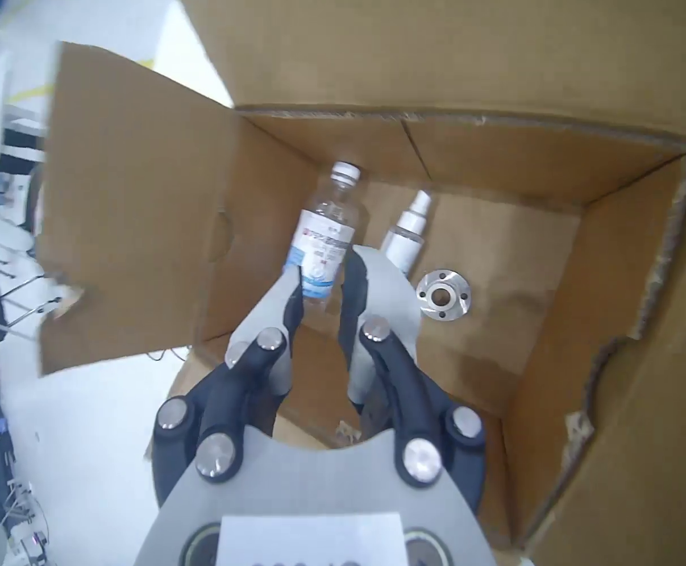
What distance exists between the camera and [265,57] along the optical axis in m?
0.165

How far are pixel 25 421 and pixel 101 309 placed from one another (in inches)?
185.60

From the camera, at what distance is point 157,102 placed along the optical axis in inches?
6.69

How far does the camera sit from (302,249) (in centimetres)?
30.4

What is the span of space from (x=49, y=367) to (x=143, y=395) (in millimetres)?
1962

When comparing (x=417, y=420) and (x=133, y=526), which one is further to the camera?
(x=133, y=526)

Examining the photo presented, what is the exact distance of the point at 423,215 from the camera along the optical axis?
0.293 m

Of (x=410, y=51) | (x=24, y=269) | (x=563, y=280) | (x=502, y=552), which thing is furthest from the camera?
(x=24, y=269)

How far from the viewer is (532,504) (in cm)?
16.9

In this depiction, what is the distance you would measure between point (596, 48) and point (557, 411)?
8.16 inches

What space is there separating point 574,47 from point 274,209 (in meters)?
0.261

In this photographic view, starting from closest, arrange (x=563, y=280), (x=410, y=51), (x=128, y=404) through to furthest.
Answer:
(x=410, y=51) → (x=563, y=280) → (x=128, y=404)

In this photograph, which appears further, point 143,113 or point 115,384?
point 115,384

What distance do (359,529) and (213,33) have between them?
0.847ft

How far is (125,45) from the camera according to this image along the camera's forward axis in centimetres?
144.8

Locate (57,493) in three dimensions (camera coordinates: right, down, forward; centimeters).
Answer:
(-307.2, 230.1, 251.5)

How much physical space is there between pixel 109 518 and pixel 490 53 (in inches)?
139.31

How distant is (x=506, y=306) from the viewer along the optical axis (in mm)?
284

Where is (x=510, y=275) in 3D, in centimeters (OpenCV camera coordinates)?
(16.6, -0.7, 28.0)

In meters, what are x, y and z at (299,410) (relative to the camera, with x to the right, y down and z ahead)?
(-0.038, 0.106, 0.226)

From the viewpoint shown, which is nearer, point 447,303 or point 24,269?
point 447,303

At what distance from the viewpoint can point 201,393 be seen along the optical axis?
0.077 m

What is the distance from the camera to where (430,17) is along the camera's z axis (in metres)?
0.112
